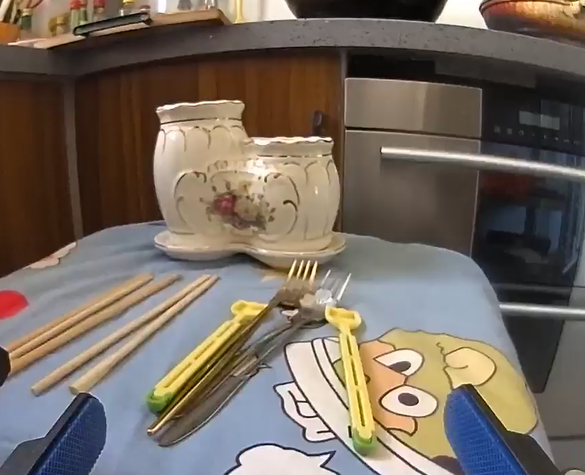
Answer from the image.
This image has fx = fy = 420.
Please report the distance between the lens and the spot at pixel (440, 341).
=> 24.6 centimeters
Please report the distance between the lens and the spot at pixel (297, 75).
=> 58.2 centimeters
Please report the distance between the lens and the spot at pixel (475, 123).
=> 55.1 centimeters
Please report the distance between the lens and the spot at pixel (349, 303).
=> 30.4 centimeters
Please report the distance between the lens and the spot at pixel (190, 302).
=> 30.2 centimeters
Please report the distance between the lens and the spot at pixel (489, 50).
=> 49.5 centimeters
